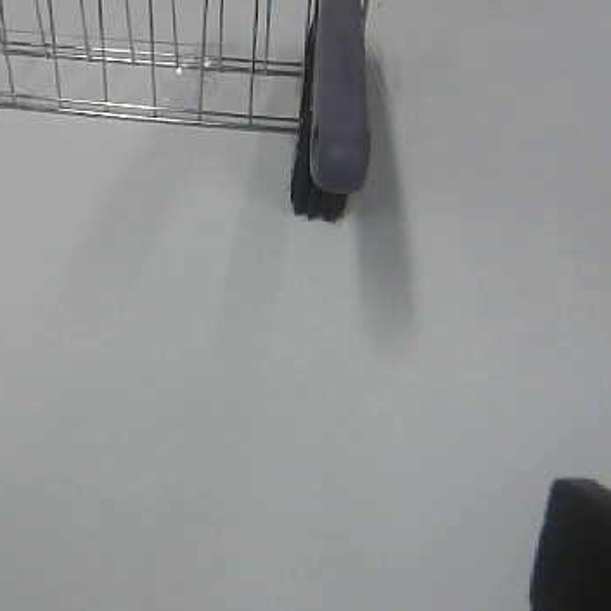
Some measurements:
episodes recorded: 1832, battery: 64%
### tcp to the brush near (336, 78) along the approach axis, how far
(Unit: centimetres) Return JSON.
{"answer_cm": 36.5}

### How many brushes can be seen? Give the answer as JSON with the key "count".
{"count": 1}

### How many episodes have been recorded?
1832 episodes

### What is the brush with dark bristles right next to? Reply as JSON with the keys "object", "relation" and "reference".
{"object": "brush", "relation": "next to", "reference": "wire rack"}

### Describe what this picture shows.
A brush with a greyish-purple handle and dark bristles sits beside a metal wire rack on a plain pale surface, with a black shape at the lower right edge.

